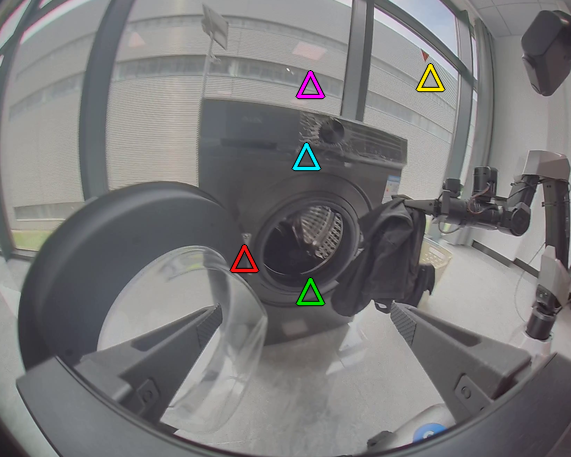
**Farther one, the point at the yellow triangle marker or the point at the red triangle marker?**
The point at the yellow triangle marker.

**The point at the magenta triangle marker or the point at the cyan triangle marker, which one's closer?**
The point at the cyan triangle marker.

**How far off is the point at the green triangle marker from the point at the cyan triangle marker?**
43.2cm.

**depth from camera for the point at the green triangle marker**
59.8cm.

